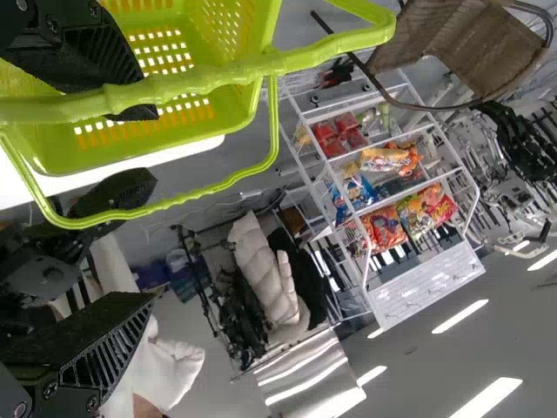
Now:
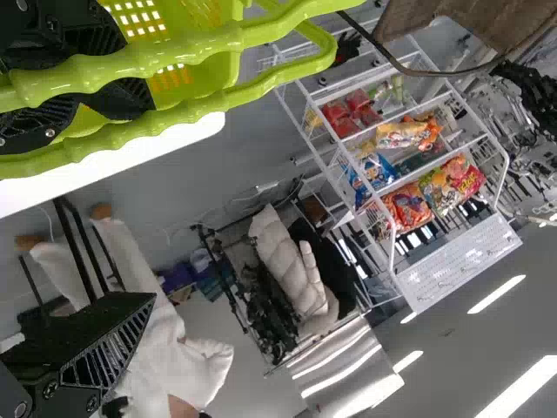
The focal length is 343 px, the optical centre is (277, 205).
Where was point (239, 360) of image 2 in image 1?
[206, 364]
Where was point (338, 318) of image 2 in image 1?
[308, 328]
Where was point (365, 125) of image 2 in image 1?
[352, 147]
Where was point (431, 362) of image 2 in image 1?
[393, 378]
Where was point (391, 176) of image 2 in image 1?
[371, 197]
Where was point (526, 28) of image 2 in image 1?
[502, 76]
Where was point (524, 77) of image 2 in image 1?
[500, 114]
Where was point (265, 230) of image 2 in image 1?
[245, 236]
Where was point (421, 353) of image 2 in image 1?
[385, 368]
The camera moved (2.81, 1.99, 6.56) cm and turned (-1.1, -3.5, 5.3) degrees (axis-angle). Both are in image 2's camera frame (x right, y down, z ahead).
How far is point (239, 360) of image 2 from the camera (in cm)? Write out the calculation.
Match in image 1: (206, 364)
Lens distortion: small
Without the rotation = (206, 364) rotated by (1.1, 3.5, -5.3) degrees = (242, 359)
Parallax in x = 242 - 239 = 3 px, too small to triangulate
Depth ≈ 372.5 cm
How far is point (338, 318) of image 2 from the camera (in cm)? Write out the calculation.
Match in image 1: (308, 328)
Lens distortion: small
Without the rotation = (308, 328) rotated by (1.1, 3.5, -5.3) degrees = (340, 317)
Parallax in x = 340 - 338 = 2 px, too small to triangulate
Depth ≈ 335.9 cm
